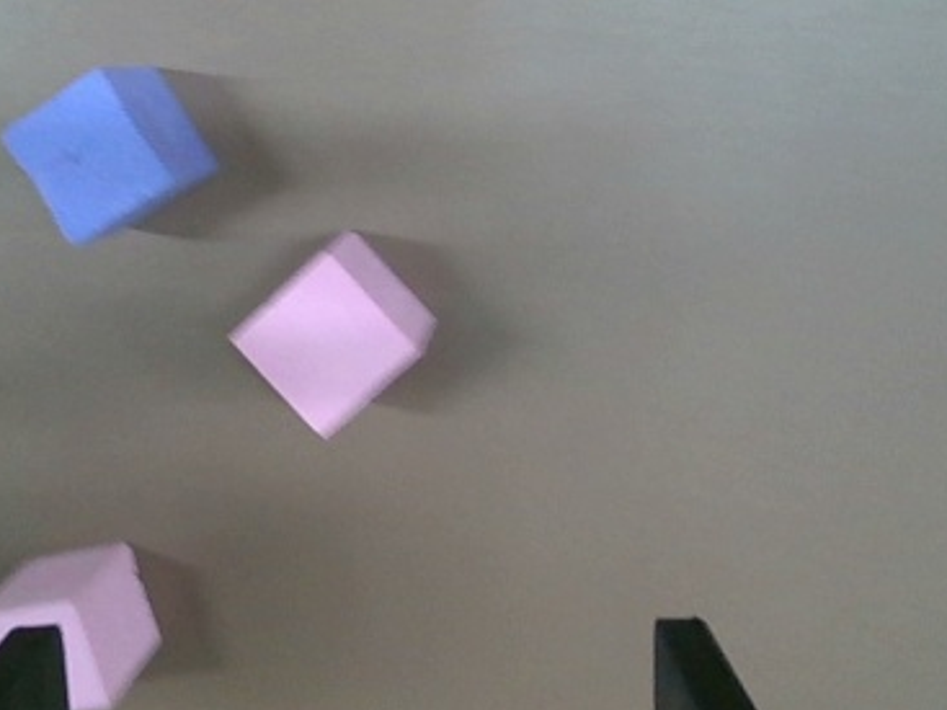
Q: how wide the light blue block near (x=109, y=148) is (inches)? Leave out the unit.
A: 2.9
